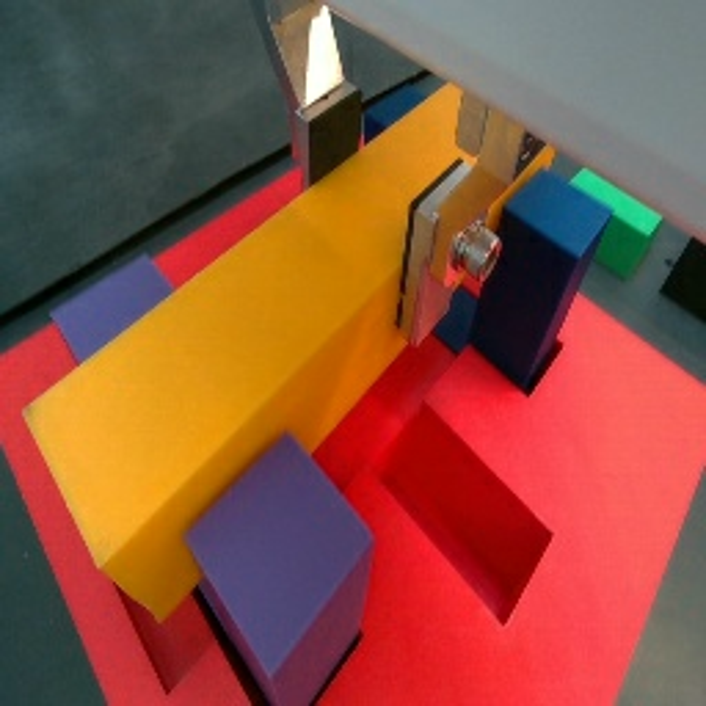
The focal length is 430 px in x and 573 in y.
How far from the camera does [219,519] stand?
0.311ft

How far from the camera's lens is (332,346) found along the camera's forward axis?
11.1cm

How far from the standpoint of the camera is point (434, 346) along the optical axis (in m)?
0.210

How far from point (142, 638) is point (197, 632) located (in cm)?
1.7

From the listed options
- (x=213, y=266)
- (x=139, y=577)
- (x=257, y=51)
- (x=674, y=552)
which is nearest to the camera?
(x=139, y=577)

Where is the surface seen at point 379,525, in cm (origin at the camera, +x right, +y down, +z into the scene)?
(1.2, 4.6, 15.5)

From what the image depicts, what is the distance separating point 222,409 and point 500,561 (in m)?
0.144

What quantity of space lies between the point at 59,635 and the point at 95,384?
0.136 metres

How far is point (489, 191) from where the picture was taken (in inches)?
4.22

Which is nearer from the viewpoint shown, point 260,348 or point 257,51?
point 260,348

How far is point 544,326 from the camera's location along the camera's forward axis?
16.4 cm

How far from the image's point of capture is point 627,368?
0.195 meters

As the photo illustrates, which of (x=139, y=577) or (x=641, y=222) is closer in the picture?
(x=139, y=577)

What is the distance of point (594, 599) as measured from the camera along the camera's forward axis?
0.474 ft

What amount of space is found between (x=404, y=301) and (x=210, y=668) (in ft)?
0.333

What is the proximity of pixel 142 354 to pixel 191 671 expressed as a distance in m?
0.077

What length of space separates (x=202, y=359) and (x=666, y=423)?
0.188m

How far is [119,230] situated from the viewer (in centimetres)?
29.7

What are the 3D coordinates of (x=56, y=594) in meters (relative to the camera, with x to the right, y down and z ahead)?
(-0.128, 0.080, 0.190)

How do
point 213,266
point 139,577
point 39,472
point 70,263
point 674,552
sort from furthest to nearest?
point 70,263 > point 674,552 > point 39,472 > point 213,266 > point 139,577

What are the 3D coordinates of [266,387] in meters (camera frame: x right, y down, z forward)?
(-0.018, 0.005, 0.099)

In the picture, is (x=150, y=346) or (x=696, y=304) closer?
(x=150, y=346)

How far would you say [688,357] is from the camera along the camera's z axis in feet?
0.899
